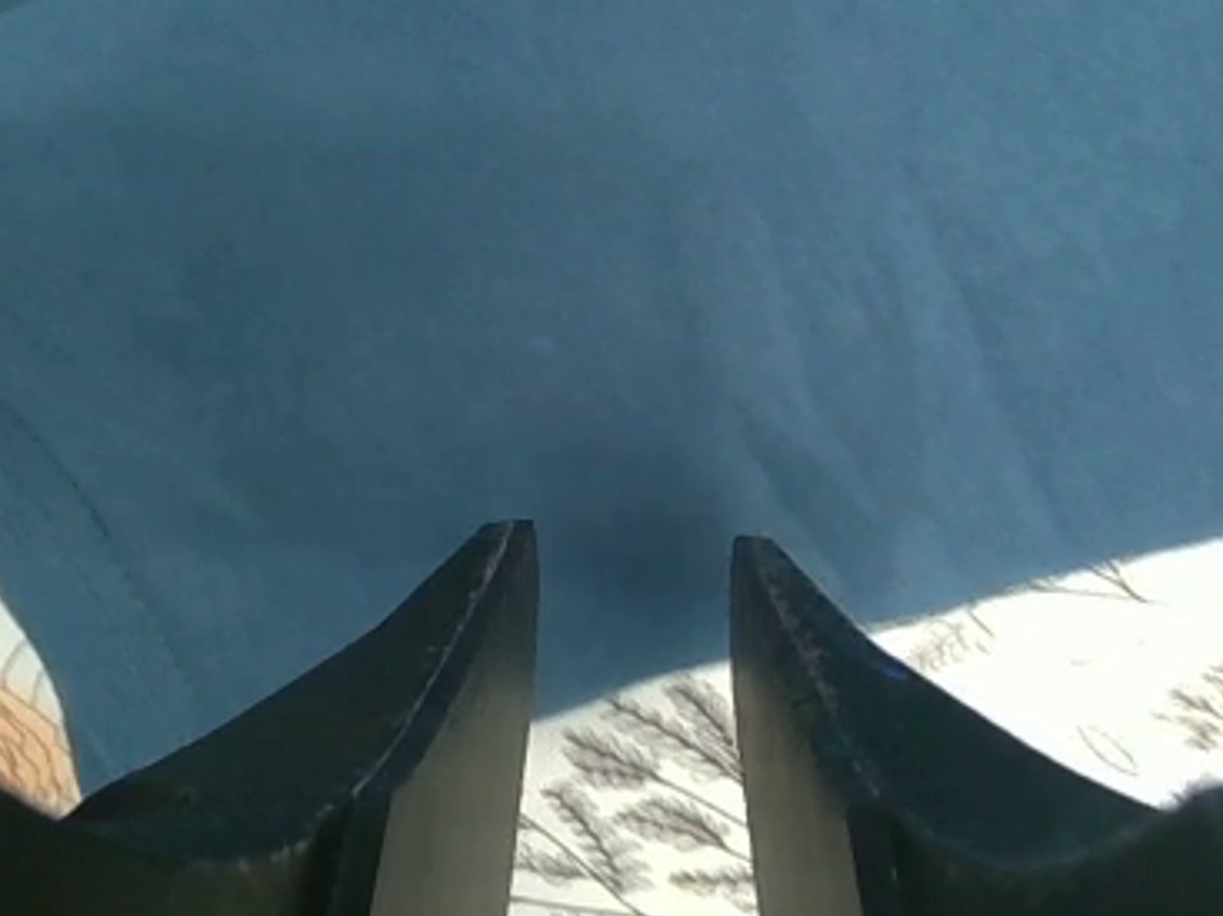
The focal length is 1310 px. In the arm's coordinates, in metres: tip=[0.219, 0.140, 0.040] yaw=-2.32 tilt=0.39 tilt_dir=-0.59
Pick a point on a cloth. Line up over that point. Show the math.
Cloth: pixel (968, 91)
Spot straight below the gripper: (642, 462)
Gap right in the picture ≈ 0.036 m
Gap up in the picture ≈ 0.048 m
Picture right, in the arm's axes = (cos(yaw), sin(yaw)) = (cos(-2.32), sin(-2.32)) = (-0.681, -0.732)
Picture up, in the arm's axes = (-sin(yaw), cos(yaw)) = (0.732, -0.681)
Move = gap right × picture right + gap up × picture up = 0.036 × (-0.681, -0.732) + 0.048 × (0.732, -0.681) = (0.011, -0.059) m
Target = tip + move = (0.219, 0.140) + (0.011, -0.059) = (0.230, 0.081) m
Distance to move = √(0.011² + (-0.059)²) = 0.060 m
Lined up before moving (within 0.02 m)? 0.060 ≥ 0.02, so no
